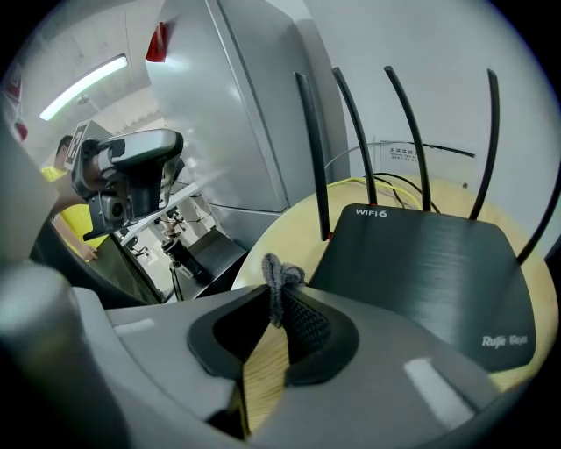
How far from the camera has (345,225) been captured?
0.477ft

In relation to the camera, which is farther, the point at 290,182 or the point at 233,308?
the point at 290,182

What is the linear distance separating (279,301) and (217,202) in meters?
0.530

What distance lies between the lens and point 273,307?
98 millimetres

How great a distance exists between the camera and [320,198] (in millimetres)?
146

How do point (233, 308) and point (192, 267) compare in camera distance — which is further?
point (192, 267)

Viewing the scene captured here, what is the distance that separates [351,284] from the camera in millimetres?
93

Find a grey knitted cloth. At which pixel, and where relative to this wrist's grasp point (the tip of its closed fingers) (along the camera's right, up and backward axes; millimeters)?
(279, 276), offset (6, 7, 1)

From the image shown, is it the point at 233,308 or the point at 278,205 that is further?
the point at 278,205

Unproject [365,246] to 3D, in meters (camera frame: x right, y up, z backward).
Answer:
(0.084, -0.025, -0.115)

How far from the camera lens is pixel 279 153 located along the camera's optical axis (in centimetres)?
31.5

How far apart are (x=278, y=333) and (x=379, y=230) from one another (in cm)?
15.2

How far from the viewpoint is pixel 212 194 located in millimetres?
517

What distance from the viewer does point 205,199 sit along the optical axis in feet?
1.979

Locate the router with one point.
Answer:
(421, 264)

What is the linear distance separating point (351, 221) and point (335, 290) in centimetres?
8.8

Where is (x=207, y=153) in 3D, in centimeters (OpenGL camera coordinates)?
(-23.2, 21.8, -36.3)

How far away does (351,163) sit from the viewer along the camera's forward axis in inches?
16.25

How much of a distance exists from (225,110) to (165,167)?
0.221 m
